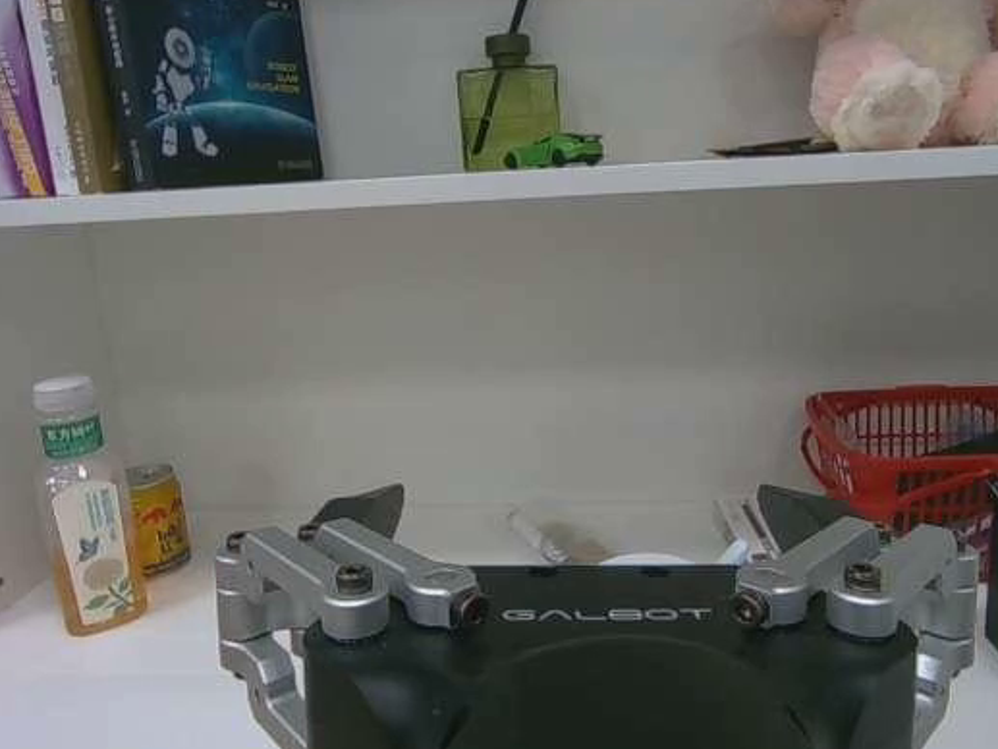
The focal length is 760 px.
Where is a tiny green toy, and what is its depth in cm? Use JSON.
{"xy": [554, 147], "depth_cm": 51.1}
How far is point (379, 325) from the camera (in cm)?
72.9
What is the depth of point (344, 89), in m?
0.679
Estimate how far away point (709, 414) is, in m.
0.724
